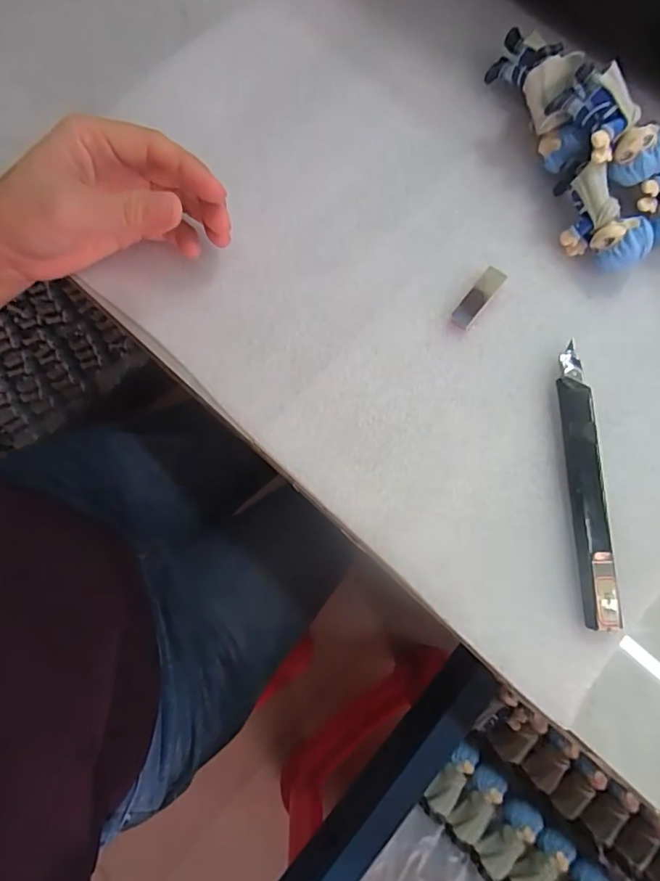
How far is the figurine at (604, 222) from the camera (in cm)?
28.1
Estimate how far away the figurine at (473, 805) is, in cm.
40.2
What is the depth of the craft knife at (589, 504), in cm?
25.8
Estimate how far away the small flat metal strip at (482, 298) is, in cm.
28.5
